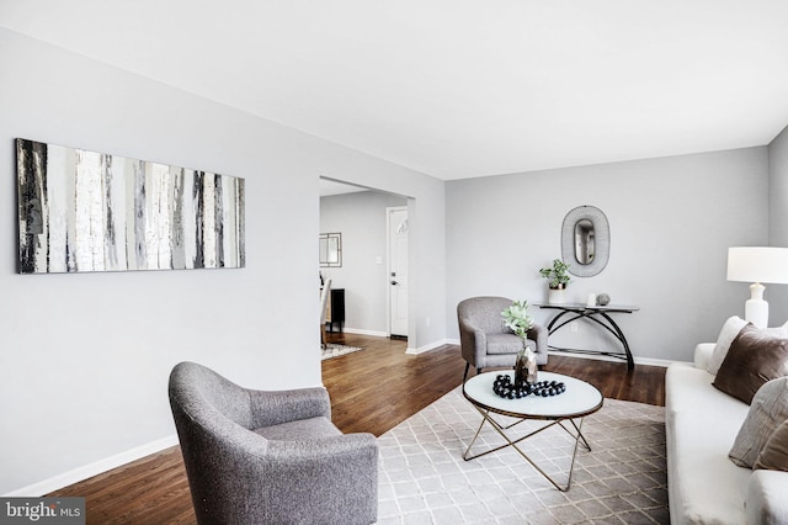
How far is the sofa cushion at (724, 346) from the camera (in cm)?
283.6
